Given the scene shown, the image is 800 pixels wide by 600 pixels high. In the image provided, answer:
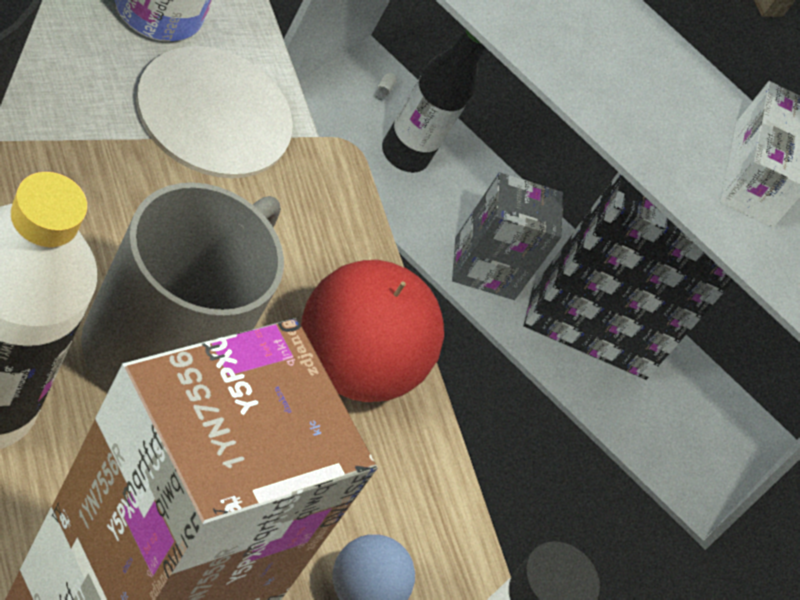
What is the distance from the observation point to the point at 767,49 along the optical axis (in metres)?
2.75

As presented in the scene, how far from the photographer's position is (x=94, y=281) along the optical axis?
918 mm

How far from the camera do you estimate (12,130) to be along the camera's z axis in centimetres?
109.4

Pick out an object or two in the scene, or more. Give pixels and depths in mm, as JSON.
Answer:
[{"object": "ball", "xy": [373, 570], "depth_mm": 979}, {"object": "mug", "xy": [194, 265], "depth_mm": 1046}]

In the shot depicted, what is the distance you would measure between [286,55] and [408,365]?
247 millimetres

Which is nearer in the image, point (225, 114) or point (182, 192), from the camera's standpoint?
point (182, 192)

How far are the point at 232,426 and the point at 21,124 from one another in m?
0.37

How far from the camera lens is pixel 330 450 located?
0.80 meters

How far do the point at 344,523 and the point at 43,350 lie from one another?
0.641 ft

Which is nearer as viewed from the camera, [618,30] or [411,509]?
[411,509]

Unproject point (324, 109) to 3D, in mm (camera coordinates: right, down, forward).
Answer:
(-87, -219, 2385)

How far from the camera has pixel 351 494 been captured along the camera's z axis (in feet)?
2.66

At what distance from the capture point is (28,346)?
0.91 metres

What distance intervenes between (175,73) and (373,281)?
196 mm

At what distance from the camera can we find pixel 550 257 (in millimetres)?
2386

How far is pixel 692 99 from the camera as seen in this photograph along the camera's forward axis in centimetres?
214.0

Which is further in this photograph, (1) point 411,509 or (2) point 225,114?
(2) point 225,114

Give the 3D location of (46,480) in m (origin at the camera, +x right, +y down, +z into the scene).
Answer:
(-0.168, 0.086, 0.984)
